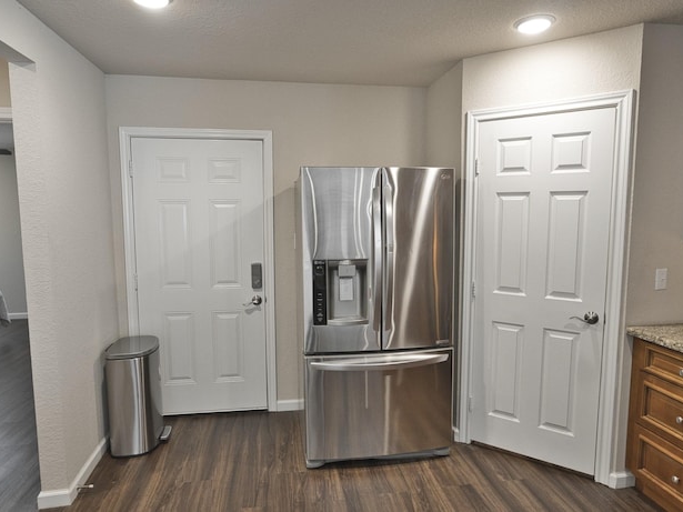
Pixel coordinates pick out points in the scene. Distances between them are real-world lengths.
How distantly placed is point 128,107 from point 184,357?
70.3 inches

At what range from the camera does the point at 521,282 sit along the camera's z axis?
2.54 m

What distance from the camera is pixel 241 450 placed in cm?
274

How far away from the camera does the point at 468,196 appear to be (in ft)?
8.65

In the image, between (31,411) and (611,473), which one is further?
(31,411)

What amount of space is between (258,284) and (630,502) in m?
2.54

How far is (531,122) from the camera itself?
7.99 feet

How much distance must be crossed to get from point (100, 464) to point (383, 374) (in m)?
1.77

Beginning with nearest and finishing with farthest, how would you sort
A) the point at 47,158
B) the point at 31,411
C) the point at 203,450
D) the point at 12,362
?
the point at 47,158, the point at 203,450, the point at 31,411, the point at 12,362

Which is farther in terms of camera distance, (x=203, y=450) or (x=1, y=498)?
(x=203, y=450)

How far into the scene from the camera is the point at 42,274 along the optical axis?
210 centimetres

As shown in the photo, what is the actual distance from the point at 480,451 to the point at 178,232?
249 cm

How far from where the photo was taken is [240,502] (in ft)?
7.36

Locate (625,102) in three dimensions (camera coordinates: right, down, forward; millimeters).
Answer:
(1431, -771, 2176)

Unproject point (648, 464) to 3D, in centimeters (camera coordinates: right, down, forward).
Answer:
(158, 107, 222)

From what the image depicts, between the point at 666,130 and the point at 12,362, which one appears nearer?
the point at 666,130

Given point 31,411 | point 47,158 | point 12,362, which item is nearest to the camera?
point 47,158

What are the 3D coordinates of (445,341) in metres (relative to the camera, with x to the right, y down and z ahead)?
(0.63, 0.52, 2.61)

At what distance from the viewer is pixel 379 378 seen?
8.25ft

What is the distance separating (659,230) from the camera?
228cm

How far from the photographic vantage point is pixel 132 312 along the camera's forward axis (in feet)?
10.0

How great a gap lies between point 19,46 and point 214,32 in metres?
0.86

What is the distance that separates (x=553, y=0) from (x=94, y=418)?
128 inches
